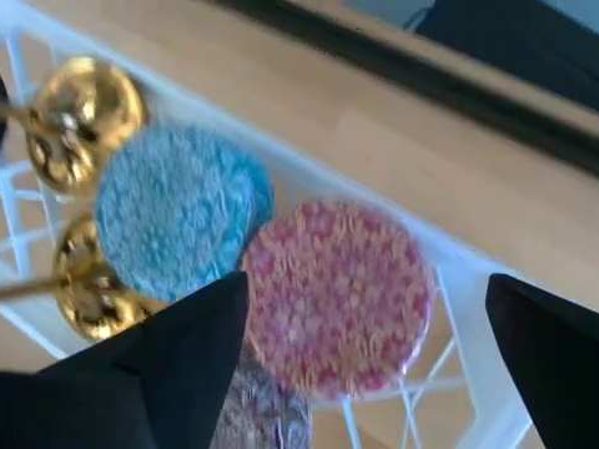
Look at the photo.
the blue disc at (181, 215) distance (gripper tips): 7.0 cm
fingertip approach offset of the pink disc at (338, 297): 1.2 cm
